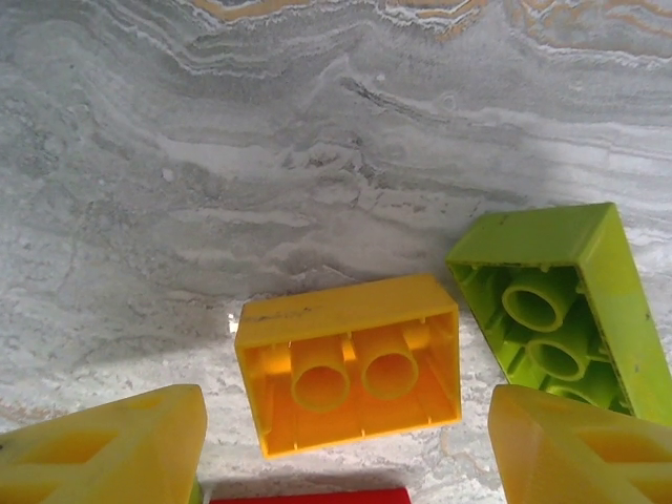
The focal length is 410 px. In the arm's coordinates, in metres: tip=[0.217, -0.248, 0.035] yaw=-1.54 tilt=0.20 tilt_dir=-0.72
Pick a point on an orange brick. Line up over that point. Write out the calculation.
Orange brick: at (349, 362)
Where the gripper would land: (345, 402)
Error right in the picture: about 0.001 m
Error up in the picture: about 0.009 m
Picture right, in the arm's axes = (cos(yaw), sin(yaw)) = (cos(-1.54), sin(-1.54)) = (0.031, -1.000)
Picture up, in the arm's axes = (-sin(yaw), cos(yaw)) = (1.000, 0.031)
Move = error right * picture right + error up * picture up = 0.001 * (0.031, -1.000) + 0.009 * (1.000, 0.031) = (0.009, -0.001) m
New position = tip + move = (0.217, -0.248) + (0.009, -0.001) = (0.226, -0.249) m
Length of the move = sqrt(0.009^2 + (-0.001)^2) = 0.009 m
Lined up before moving (within 0.02 m)? 0.009 < 0.02, so yes
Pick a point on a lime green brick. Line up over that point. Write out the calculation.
Lime green brick: at (557, 305)
Where the gripper would land: (345, 402)
Error right in the picture: about 0.043 m
Error up in the picture: about 0.026 m
Picture right, in the arm's axes = (cos(yaw), sin(yaw)) = (cos(-1.54), sin(-1.54)) = (0.031, -1.000)
Picture up, in the arm's axes = (-sin(yaw), cos(yaw)) = (1.000, 0.031)
Move = error right * picture right + error up * picture up = 0.043 * (0.031, -1.000) + 0.026 * (1.000, 0.031) = (0.027, -0.042) m
New position = tip + move = (0.217, -0.248) + (0.027, -0.042) = (0.244, -0.290) m
Length of the move = sqrt(0.027^2 + (-0.042)^2) = 0.050 m
Lined up before moving (within 0.02 m)? 0.050 >= 0.02, so no
